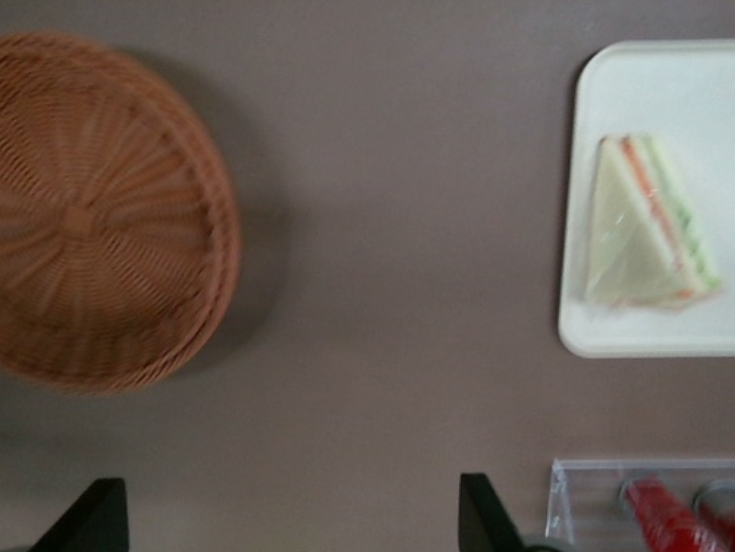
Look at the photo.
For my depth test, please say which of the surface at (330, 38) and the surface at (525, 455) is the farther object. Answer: the surface at (525, 455)
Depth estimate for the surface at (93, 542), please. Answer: 0.128 m
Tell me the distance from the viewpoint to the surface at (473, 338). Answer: 0.531 m
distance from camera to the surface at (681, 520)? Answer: 0.502 m
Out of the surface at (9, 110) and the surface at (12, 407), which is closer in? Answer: the surface at (9, 110)
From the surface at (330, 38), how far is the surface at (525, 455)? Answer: 0.428 m
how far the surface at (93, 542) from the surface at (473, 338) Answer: 0.434 m
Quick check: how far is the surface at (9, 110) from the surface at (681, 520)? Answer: 0.682 m
